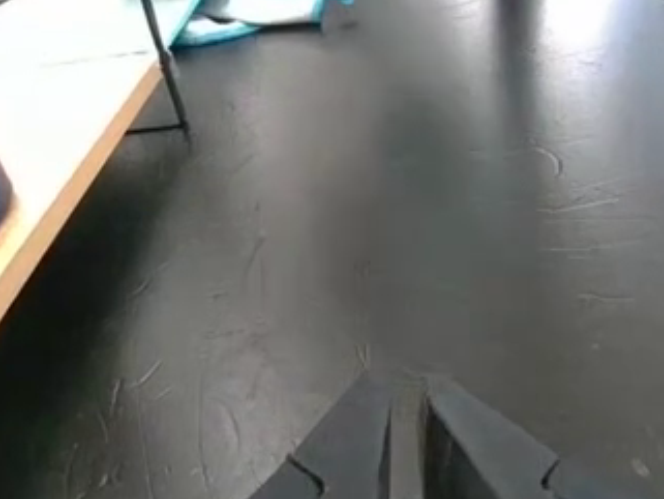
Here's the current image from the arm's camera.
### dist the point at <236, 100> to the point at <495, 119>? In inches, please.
~6.7 in.

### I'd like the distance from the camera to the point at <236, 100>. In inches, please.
~17.5 in.

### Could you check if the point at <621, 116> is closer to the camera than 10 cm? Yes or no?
No.

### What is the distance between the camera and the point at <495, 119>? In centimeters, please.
~37.5 cm.

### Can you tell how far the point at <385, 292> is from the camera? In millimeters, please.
~270 mm.

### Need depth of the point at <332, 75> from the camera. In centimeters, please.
~45.4 cm.

